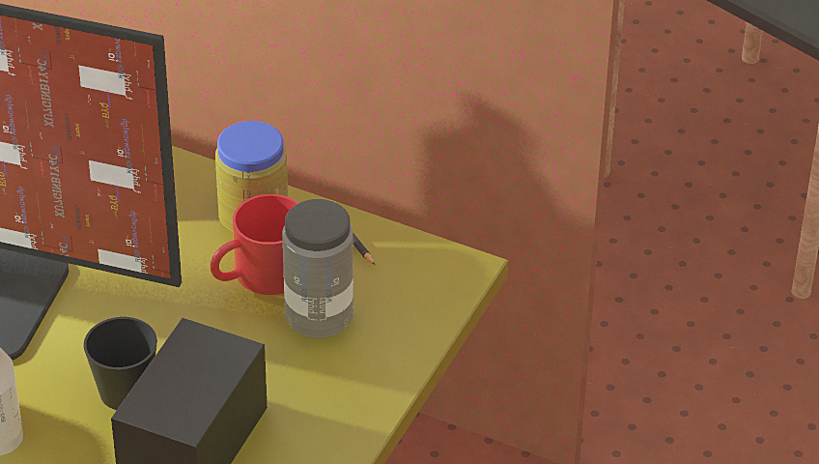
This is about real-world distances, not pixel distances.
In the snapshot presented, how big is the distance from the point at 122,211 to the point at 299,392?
273 millimetres

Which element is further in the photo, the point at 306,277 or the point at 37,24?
the point at 306,277

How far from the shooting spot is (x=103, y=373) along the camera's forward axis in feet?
8.410

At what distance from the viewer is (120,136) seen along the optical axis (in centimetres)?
249.2

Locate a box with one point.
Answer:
[193, 399]

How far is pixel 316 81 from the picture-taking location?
3.113 metres

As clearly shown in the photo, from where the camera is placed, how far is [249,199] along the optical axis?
273.9 centimetres

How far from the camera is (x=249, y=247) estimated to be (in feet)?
8.854

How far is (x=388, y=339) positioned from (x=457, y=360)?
2.115 ft

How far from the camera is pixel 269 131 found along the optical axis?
9.076ft

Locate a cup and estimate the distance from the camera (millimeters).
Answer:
[119,356], 2632 millimeters

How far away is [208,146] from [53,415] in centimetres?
75.1

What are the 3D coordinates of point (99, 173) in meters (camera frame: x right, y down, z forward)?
(-0.317, -0.060, 2.536)

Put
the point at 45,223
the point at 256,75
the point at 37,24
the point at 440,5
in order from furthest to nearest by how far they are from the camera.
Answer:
the point at 256,75, the point at 440,5, the point at 45,223, the point at 37,24

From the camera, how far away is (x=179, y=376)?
99.00 inches

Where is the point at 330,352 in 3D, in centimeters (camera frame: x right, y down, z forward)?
(-8.5, 13.0, 267.7)

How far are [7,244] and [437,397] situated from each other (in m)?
0.907

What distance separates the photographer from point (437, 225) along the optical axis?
317.9 cm

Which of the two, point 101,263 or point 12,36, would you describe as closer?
point 12,36
